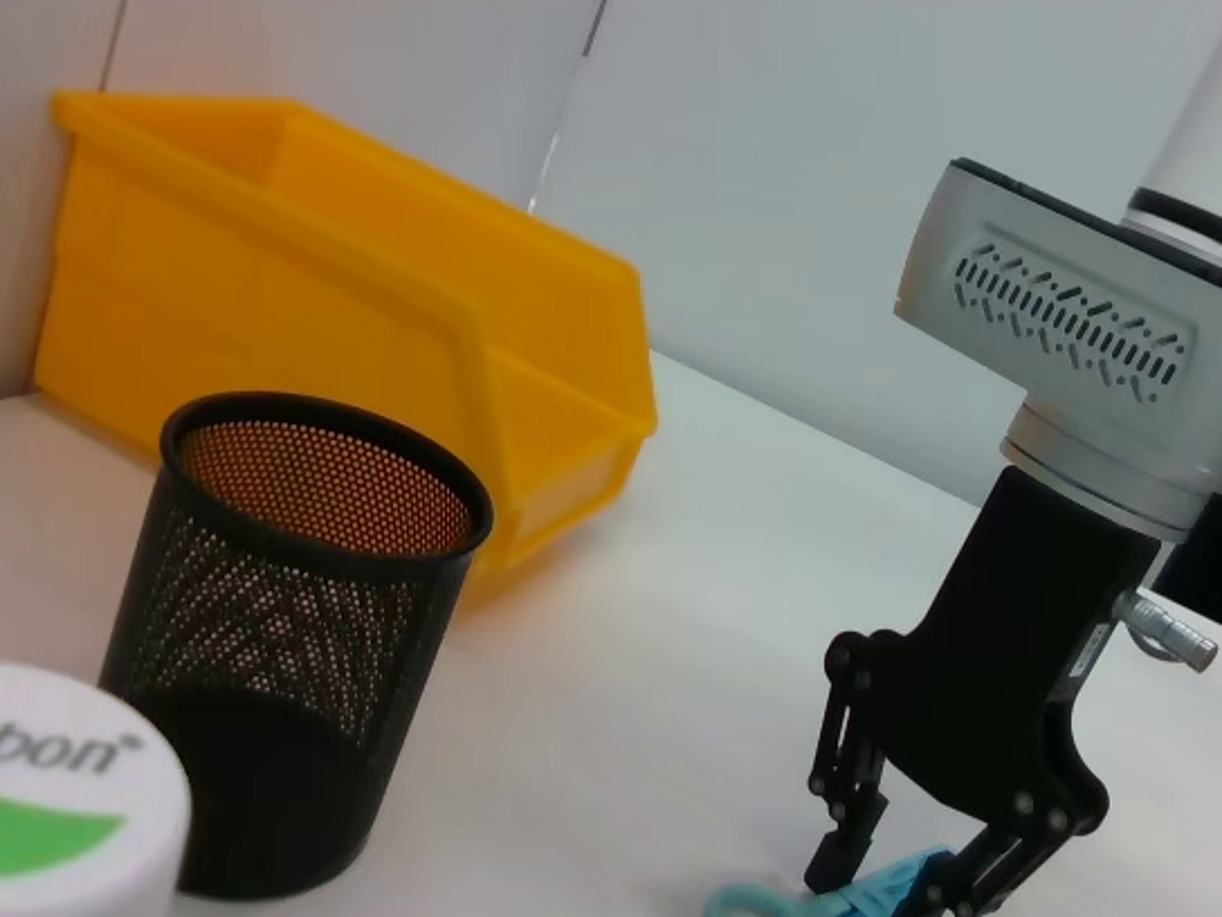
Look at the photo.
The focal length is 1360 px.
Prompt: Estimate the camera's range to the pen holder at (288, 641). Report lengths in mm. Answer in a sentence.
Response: From the viewpoint of this photo, the pen holder at (288, 641) is 325 mm away.

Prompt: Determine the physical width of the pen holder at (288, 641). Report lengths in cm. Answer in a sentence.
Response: The width of the pen holder at (288, 641) is 7.6 cm.

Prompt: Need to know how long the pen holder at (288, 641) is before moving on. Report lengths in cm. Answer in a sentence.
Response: The real-world length of the pen holder at (288, 641) comes to approximately 12.9 cm.

